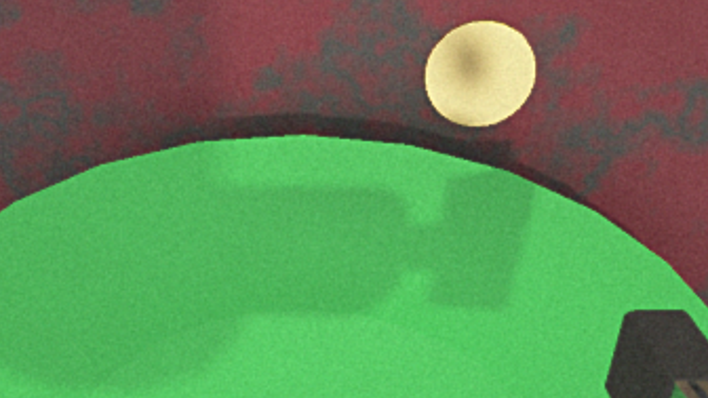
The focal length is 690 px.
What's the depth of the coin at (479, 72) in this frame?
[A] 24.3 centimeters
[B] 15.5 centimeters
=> [B]
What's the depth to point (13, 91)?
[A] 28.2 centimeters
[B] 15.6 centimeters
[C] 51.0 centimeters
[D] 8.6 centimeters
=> [B]
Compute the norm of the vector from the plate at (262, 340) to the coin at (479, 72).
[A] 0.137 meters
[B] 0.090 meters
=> [B]
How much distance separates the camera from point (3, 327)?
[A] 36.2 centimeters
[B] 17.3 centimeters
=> [B]
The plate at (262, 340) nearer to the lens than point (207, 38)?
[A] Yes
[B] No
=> [B]
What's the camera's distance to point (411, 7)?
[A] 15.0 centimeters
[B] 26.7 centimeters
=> [A]
